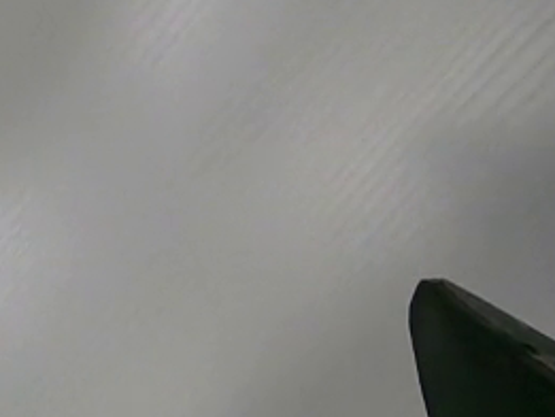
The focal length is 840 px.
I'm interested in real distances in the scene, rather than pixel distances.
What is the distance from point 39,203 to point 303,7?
13.2cm

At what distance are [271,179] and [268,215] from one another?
0.039 ft

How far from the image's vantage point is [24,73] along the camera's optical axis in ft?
1.020

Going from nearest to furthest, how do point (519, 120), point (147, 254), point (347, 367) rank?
point (519, 120)
point (347, 367)
point (147, 254)

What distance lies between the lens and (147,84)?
287 millimetres

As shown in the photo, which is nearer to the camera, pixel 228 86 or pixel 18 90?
pixel 228 86

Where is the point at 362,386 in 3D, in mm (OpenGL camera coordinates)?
(26, -56, -269)

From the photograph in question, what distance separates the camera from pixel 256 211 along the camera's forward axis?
0.276 m

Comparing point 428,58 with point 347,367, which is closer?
point 428,58

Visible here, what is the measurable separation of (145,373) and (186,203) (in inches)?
2.71

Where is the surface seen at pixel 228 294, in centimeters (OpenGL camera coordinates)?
(-1.7, -2.9, -28.6)

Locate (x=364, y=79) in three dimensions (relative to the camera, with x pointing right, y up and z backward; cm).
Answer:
(2.5, 3.8, -25.2)

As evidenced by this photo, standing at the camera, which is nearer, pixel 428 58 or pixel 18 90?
pixel 428 58

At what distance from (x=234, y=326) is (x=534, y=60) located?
5.07 inches

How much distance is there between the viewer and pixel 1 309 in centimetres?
33.8

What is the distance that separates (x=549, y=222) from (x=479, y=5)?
0.204ft

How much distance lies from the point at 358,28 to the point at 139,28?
0.261 feet

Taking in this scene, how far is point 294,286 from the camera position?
274 mm

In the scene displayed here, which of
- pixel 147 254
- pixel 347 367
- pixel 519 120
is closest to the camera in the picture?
pixel 519 120

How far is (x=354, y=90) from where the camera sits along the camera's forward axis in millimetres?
254

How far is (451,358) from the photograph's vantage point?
13.4 cm

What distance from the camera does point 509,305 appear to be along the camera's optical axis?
0.245 m

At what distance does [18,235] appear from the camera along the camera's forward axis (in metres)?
0.326
